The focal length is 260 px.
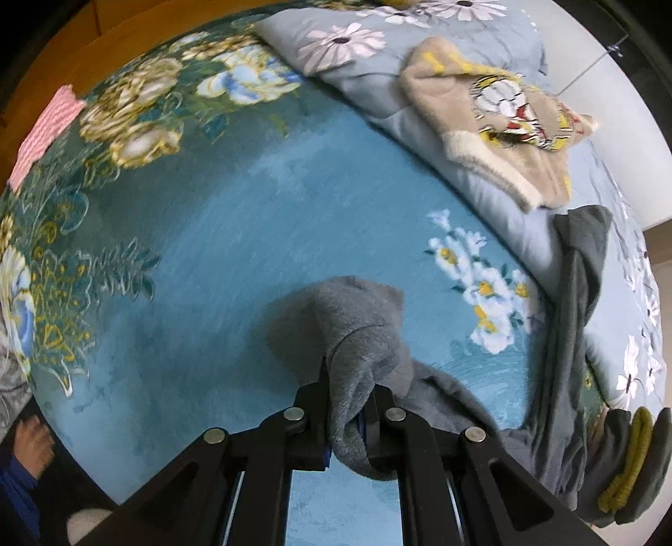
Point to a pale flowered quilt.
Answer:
(360, 46)

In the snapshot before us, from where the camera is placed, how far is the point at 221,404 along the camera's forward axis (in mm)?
201

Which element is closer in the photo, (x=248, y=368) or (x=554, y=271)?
(x=248, y=368)

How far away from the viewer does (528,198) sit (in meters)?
0.273

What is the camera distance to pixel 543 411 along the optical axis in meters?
0.258

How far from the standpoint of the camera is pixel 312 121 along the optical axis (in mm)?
289

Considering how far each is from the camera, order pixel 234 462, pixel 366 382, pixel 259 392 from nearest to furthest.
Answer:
pixel 234 462
pixel 366 382
pixel 259 392

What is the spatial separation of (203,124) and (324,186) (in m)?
0.200

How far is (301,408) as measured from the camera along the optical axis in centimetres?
8.5

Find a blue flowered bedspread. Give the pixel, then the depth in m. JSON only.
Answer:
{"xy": [201, 251], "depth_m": 0.226}

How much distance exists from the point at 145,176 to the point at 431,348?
0.393 meters

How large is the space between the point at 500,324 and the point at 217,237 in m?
0.345

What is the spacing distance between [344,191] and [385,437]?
256mm

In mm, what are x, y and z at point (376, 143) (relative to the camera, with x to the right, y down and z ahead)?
(47, -200, 301)

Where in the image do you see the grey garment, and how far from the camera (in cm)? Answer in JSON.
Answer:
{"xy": [357, 336], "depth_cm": 11.3}

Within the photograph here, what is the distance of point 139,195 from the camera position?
22.0 cm

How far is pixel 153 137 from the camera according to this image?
238 mm

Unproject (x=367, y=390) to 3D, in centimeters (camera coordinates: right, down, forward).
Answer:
(1.0, 3.6, 9.2)

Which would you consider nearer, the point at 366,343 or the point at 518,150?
the point at 366,343

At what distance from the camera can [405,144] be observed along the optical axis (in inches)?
11.65
